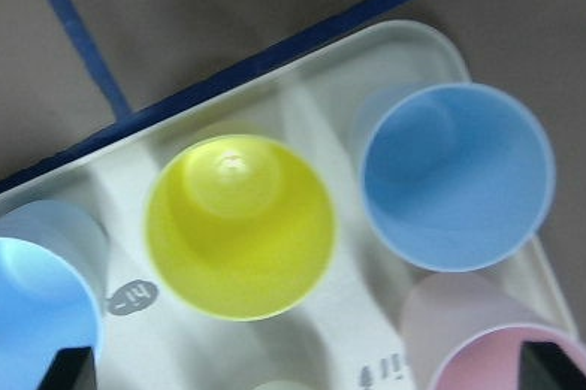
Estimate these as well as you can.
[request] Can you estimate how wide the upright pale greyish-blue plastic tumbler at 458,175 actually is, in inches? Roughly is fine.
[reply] about 3 in
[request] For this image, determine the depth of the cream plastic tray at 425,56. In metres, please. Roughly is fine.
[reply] about 0.34 m
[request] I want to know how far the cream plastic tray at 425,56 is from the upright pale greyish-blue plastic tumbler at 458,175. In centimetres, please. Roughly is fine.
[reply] about 6 cm
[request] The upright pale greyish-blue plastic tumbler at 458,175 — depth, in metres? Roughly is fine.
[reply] about 0.32 m
